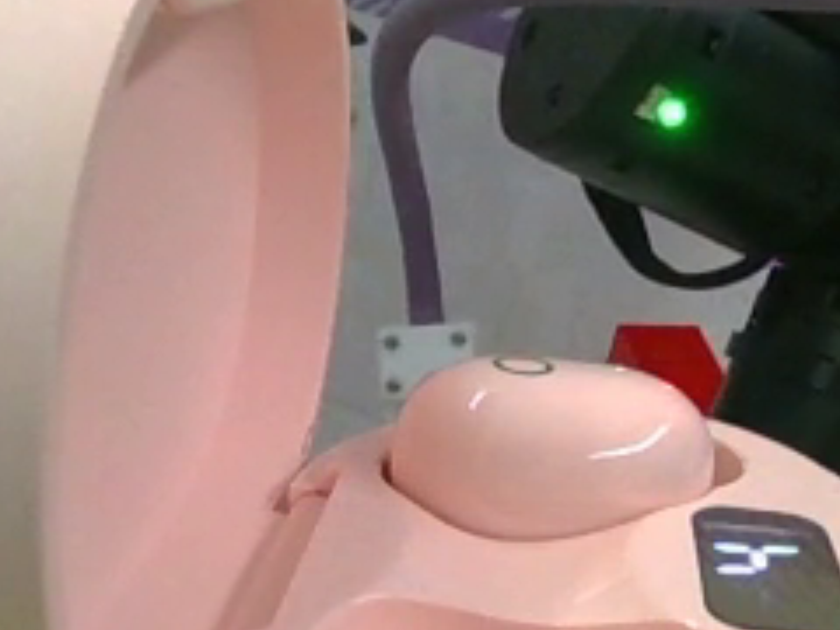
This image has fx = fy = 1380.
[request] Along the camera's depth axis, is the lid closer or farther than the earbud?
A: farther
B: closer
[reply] B
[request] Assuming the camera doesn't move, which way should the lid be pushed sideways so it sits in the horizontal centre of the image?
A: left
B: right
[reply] B
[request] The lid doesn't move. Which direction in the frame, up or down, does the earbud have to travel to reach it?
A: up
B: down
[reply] A
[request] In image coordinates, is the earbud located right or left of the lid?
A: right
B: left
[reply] A
